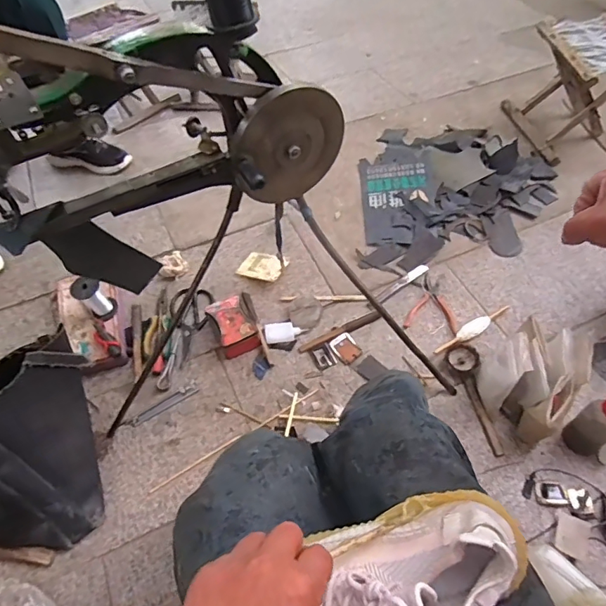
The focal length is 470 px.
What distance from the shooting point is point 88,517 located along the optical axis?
817mm

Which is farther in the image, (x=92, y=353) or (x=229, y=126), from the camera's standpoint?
(x=92, y=353)

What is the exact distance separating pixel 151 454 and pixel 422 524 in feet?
2.183

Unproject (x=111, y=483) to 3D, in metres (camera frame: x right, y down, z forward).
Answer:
(-0.355, 0.338, 0.870)

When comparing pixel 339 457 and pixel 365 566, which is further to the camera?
pixel 339 457

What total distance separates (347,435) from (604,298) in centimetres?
85.9

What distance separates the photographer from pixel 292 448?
48.2cm

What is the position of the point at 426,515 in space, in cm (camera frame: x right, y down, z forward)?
(10.5, 18.0, 38.5)

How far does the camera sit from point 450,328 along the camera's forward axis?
3.367 ft

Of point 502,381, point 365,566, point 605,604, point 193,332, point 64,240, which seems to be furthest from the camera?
point 193,332

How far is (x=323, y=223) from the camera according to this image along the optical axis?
1177 mm

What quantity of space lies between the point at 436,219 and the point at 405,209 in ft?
0.278

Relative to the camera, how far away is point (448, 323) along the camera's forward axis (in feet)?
3.380

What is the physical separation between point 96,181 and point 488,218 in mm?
1081

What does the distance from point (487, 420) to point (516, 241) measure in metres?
0.487

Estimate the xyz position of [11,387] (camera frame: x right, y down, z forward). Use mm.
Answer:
(-454, 133, 741)

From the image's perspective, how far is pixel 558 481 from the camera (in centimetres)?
80.7

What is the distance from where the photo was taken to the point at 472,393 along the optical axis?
925 mm

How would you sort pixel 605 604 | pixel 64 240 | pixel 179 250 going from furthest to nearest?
pixel 179 250 → pixel 64 240 → pixel 605 604

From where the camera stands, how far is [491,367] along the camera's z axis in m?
0.857

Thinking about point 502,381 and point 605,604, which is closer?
point 605,604

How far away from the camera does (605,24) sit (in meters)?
1.214

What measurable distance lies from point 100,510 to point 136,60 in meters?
0.739
